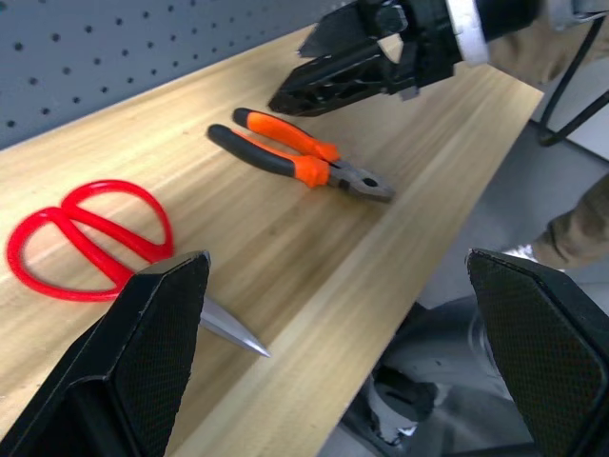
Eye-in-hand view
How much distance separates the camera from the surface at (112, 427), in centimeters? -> 6.0 cm.
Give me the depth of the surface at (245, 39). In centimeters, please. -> 43.0 cm.
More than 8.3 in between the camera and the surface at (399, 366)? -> Yes.
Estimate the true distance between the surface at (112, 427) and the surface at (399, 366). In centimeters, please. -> 46.5 cm.
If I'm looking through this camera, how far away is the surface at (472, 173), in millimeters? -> 357 mm.
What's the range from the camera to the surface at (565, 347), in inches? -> 2.6 in.
